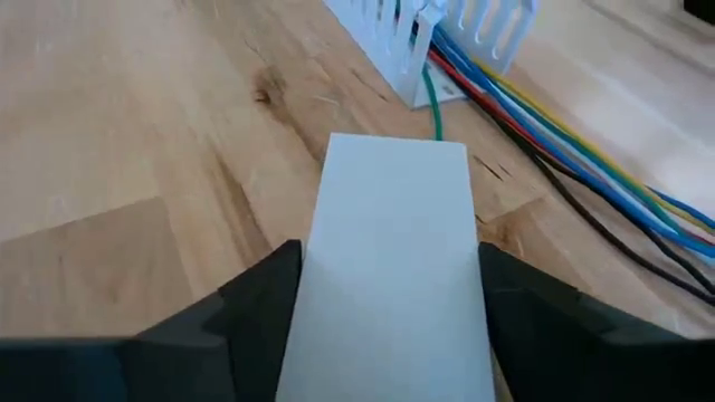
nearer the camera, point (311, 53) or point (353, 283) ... point (353, 283)
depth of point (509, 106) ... 5.7 inches
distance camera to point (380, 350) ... 3.2 inches
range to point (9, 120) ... 4.3 inches
